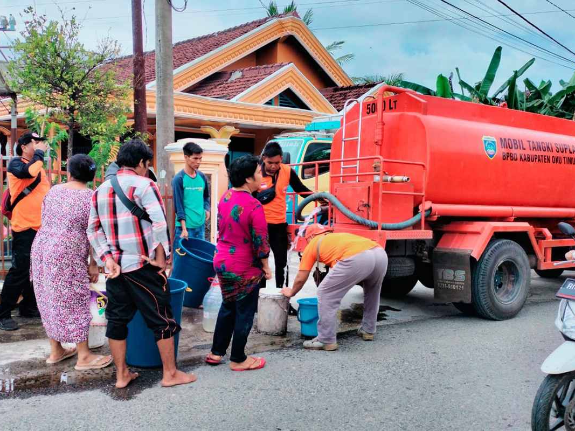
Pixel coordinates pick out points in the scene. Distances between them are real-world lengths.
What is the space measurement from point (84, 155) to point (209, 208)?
7.85 ft

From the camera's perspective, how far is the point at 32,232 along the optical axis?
525cm

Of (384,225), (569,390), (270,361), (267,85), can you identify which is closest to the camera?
(569,390)

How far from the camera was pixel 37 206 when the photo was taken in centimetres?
529

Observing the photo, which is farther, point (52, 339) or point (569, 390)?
point (52, 339)

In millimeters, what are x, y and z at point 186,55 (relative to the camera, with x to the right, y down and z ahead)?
(-3207, -5060, 17025)

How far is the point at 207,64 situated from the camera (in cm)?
1502

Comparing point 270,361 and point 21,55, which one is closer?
point 270,361

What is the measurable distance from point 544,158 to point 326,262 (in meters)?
3.84

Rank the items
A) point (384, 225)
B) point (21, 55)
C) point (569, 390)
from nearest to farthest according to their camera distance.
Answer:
point (569, 390)
point (384, 225)
point (21, 55)

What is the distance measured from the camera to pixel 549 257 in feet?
22.6

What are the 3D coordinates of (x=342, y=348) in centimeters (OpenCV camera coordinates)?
(51, 125, 502)

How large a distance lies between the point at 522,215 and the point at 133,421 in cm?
519

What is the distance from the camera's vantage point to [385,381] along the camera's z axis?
4197mm

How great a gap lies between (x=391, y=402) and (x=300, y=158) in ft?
24.2

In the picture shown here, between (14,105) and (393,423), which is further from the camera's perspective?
(14,105)

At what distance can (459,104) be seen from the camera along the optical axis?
647 cm

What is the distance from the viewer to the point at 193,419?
348 cm

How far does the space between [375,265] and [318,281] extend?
123 cm

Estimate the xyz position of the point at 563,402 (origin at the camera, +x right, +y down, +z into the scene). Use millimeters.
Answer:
(1584, 1073, 3064)

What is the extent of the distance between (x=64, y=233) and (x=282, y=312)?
2.17m

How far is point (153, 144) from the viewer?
13.8 m

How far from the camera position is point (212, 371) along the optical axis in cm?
438
